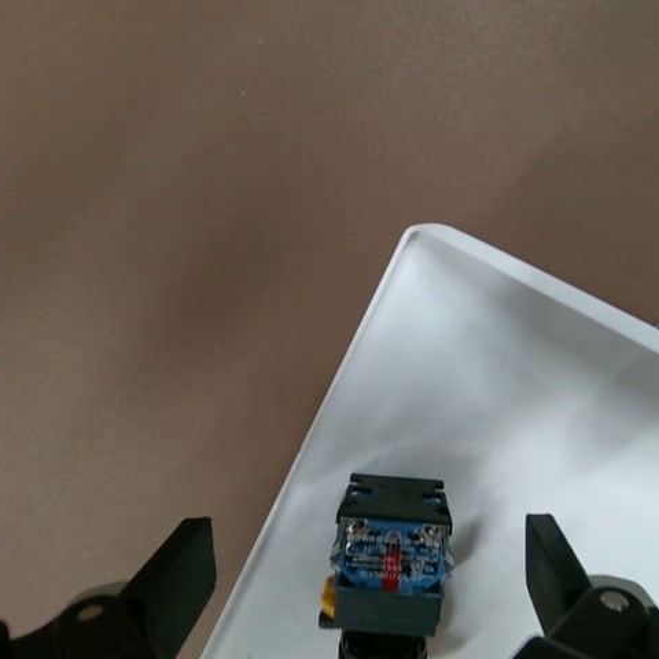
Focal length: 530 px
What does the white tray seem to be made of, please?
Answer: The white tray seems to be made of smooth plastic.
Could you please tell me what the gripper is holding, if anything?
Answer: The gripper doesn't appear to be holding anything, as its black fingers are open.
How far must the fingertips go to be at the button at (390, 556)? No need to be exact.
Answer: 12 mm
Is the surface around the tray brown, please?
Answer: Yes, the surface around the tray is brown.
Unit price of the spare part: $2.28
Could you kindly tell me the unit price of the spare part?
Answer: The unit price of the spare part is $2.28.
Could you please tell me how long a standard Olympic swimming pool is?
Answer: A standard Olympic swimming pool is 50 metres long.
